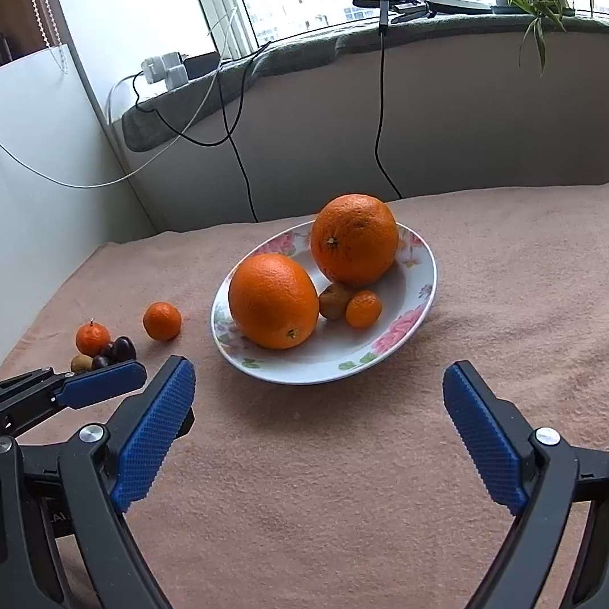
Between the pink cloth and the large orange @ (274, 307), the one that comes first in depth is the pink cloth.
In reality, the large orange @ (274, 307) is 6 centimetres wide.
The distance from the camera to the white flowered plate is 24 centimetres.
The straight-line distance between the white flowered plate @ (337, 351) and the large orange @ (274, 307) is 5 centimetres.
